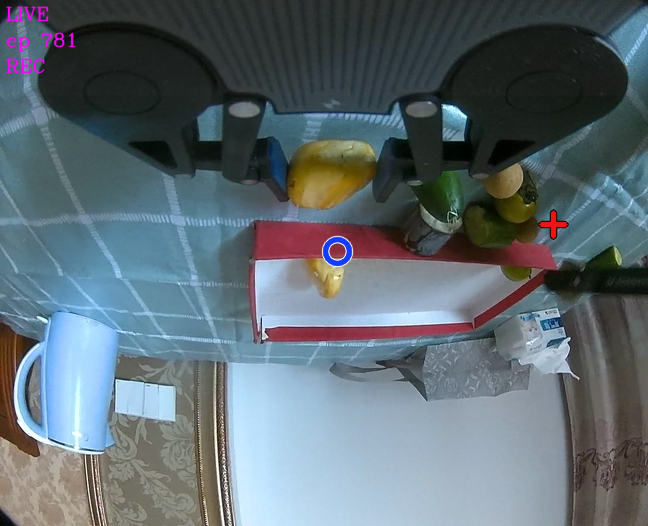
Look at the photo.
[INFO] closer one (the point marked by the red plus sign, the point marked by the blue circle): the point marked by the blue circle
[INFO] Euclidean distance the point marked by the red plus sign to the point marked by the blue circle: 23.2 centimetres
